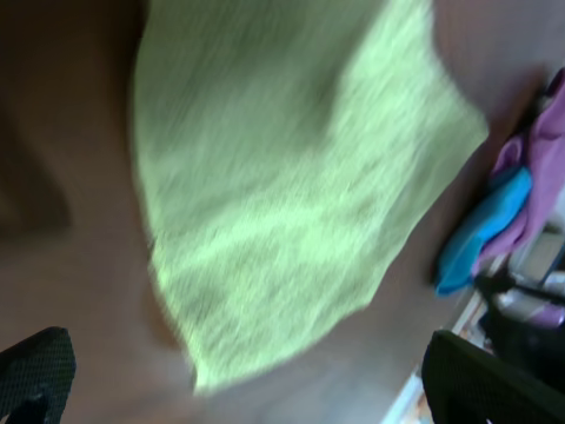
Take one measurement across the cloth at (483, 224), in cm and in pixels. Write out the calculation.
Physical size ≈ 20.3 cm
Edge pixels: (438, 294), (522, 167)
Size in pixels = √((522 − 438)² + (294 − 167)²) = 152 px
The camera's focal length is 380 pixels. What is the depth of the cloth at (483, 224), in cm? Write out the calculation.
Distance from the camera = focal length × physical size ÷ size in pixels = 380 × 20.3 ÷ 152 = 50.8 cm
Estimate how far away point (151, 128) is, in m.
0.123
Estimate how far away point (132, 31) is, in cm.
10.6
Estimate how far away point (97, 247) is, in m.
0.131
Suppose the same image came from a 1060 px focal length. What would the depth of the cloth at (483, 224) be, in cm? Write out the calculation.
Distance from the camera = focal length × physical size ÷ size in pixels = 1060 × 20.3 ÷ 152 = 141.6 cm
